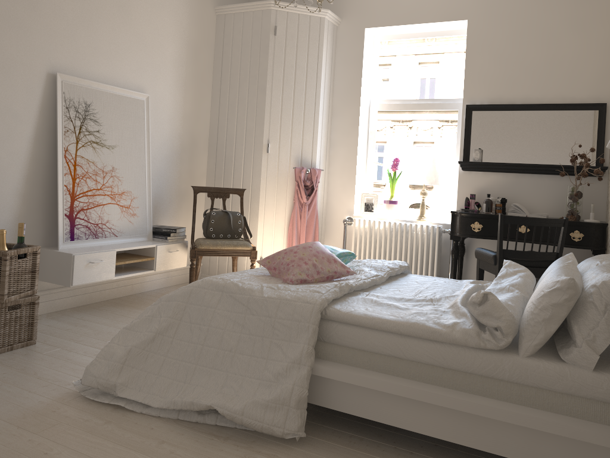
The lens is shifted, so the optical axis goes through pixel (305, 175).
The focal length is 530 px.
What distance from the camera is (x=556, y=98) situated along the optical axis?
4.24m

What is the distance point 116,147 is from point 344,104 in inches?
86.2

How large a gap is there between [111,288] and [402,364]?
2742 millimetres

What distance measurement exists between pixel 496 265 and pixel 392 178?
5.27ft

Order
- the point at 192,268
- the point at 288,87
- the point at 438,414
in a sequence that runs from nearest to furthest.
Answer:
the point at 438,414
the point at 192,268
the point at 288,87

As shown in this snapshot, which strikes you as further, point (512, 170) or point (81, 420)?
point (512, 170)

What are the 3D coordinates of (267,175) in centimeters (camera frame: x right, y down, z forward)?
(-34, 0, 473)

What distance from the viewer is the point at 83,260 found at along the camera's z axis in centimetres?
337

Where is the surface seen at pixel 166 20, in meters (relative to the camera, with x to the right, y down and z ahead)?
(-1.16, -1.30, 4.41)

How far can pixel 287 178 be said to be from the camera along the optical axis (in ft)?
15.7

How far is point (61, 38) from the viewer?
353 centimetres

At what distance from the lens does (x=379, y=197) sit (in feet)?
16.9

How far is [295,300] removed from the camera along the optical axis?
216cm

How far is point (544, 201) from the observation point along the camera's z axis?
4.25 meters

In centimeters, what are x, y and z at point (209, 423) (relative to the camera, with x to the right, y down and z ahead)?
(-38, 98, 209)

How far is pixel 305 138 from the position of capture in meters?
4.84

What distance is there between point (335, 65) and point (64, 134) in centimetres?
263

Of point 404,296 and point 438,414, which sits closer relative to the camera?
point 438,414

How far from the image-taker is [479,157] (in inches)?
175

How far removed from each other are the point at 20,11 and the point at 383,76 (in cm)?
320

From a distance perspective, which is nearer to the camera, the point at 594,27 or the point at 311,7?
the point at 594,27

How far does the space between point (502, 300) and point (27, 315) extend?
8.01 feet

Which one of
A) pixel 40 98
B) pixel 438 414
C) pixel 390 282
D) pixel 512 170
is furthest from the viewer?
pixel 512 170
